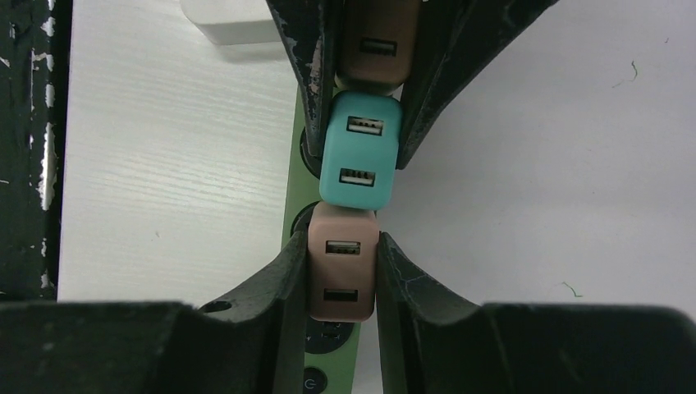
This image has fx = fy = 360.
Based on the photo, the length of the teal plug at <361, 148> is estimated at 0.04 meters.
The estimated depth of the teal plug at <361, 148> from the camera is 0.12 meters.
